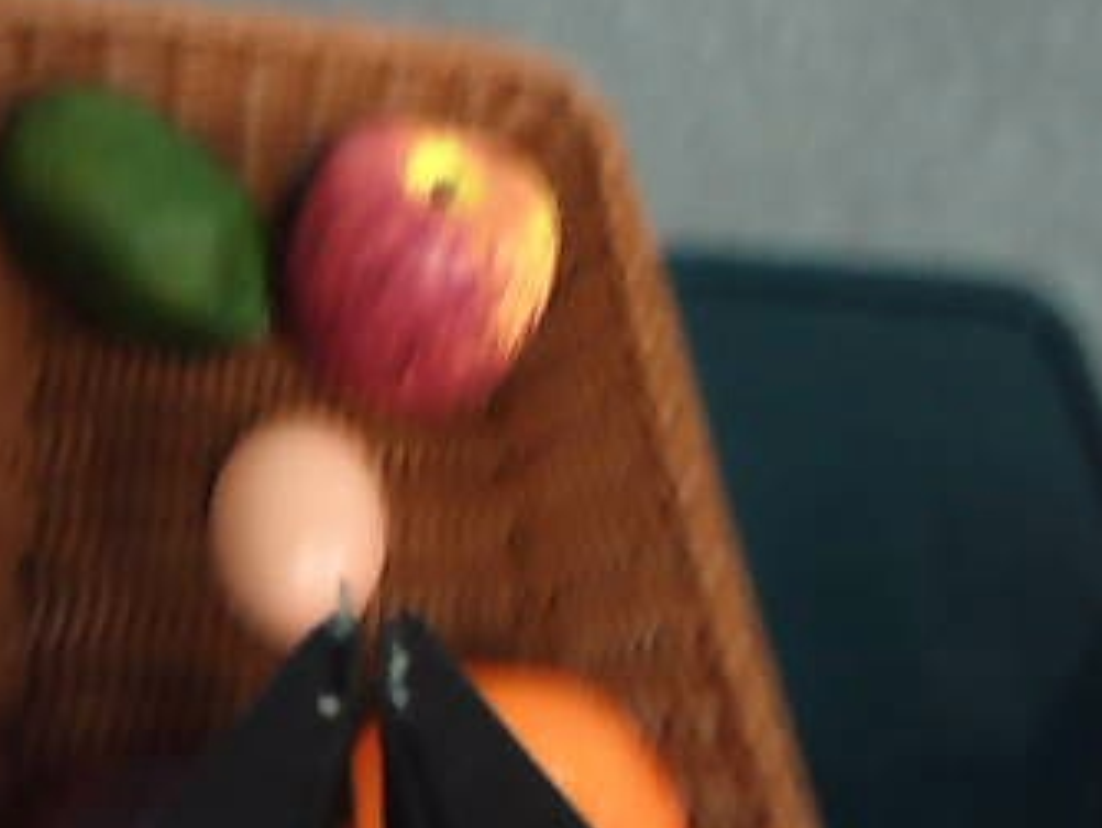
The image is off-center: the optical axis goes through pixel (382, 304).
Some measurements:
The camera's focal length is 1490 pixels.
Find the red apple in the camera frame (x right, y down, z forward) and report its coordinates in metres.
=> (0.010, -0.014, 0.365)
